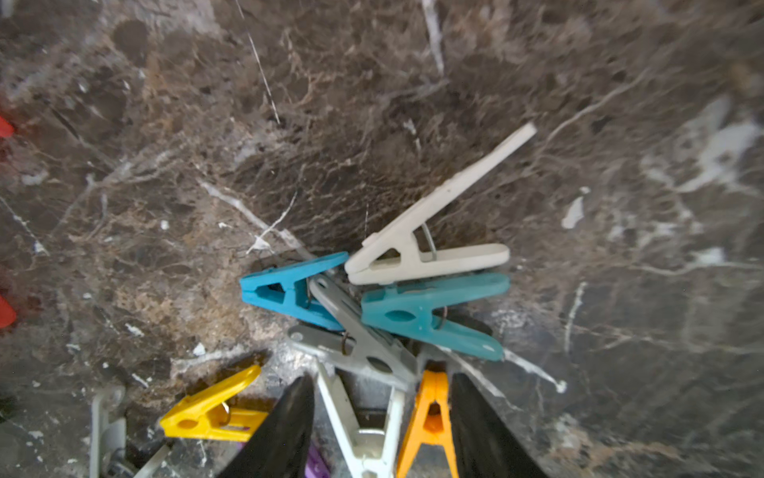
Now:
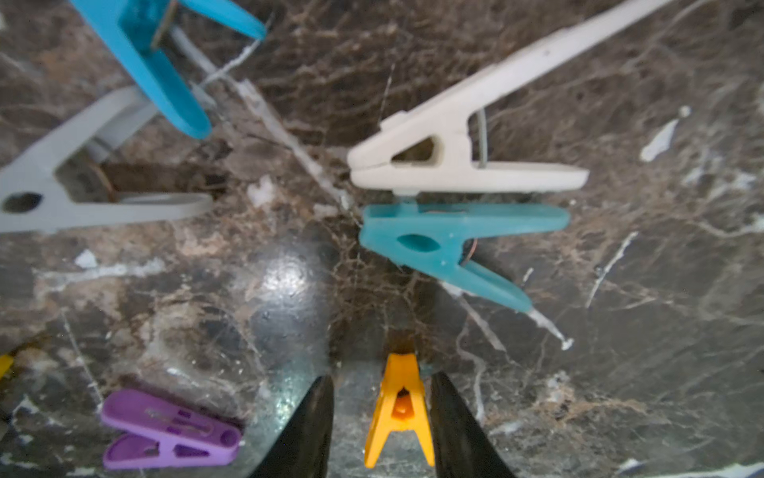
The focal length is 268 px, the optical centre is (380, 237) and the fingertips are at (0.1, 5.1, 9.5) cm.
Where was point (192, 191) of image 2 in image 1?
[258, 296]
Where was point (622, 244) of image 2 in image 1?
[577, 293]
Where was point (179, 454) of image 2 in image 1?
out of view
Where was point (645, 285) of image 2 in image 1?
[615, 326]
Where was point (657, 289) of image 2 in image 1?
[629, 328]
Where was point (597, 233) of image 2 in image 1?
[550, 287]
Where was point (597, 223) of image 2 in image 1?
[547, 279]
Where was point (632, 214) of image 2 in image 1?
[575, 269]
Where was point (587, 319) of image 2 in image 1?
[572, 362]
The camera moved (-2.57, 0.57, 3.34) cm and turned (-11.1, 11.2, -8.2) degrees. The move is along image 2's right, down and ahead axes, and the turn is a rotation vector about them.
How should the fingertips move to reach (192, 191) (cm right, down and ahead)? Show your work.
Same point in image 1: (258, 296)
Lens distortion: small, but non-square pixels can throw off triangulation
Depth by eye: about 7.8 cm
Right of the camera = (x - centre x) * depth / focal length = (192 - 380) * 7.8 / 268 = -5.5 cm
Down from the camera = (y - centre y) * depth / focal length = (191 - 237) * 7.8 / 268 = -1.3 cm
From the fingertips = (right, down, depth) - fingertips = (-5.5, -1.3, 7.8) - (0.1, 5.1, 9.5) = (-5.6, -6.4, -1.7) cm
Between the fingers? no
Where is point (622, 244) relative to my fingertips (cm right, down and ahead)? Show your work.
Same point in image 1: (577, 293)
Lens distortion: small
Without the rotation = (577, 293) rotated by (11.1, -11.2, 8.2) degrees = (497, 258)
Shift in x = 497 - 622 = -125 px
Pixels from centre = 497 - 380 = 117 px
Depth = (focal length * move right - pixels from centre * move ahead) / shift = (268 * (-2.57) - 117 * 3.34) / (-125) = (-688.76 - 390.78) / (-125) = -1079.54 / (-125) = 8.6 cm
Right of the camera = (x - centre x) * depth / focal length = (622 - 380) * 8.6 / 268 = 7.8 cm
Down from the camera = (y - centre y) * depth / focal length = (244 - 237) * 8.6 / 268 = 0.2 cm
From the fingertips = (right, down, depth) - fingertips = (7.8, 0.2, 8.6) - (0.1, 5.1, 9.5) = (7.7, -4.9, -0.9) cm
Between the fingers? no
